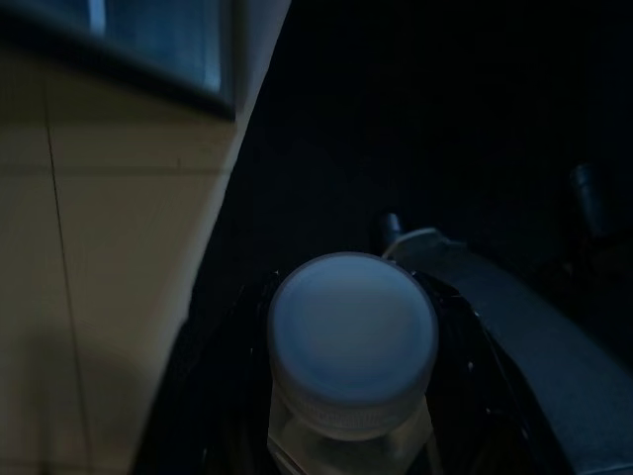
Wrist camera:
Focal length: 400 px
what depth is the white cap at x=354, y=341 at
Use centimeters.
7.6
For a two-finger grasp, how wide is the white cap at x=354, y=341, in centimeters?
3.2
